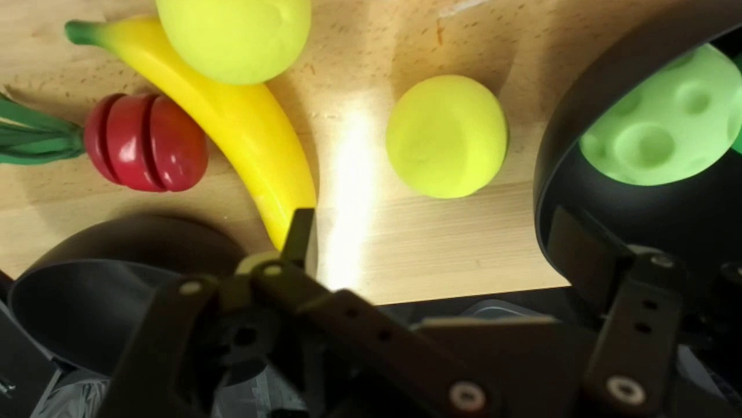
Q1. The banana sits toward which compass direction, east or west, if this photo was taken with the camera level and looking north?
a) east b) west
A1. b

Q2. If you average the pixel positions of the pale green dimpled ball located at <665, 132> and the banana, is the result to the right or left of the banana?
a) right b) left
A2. a

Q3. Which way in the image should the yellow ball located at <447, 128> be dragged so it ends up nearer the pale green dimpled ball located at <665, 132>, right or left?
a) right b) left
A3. a

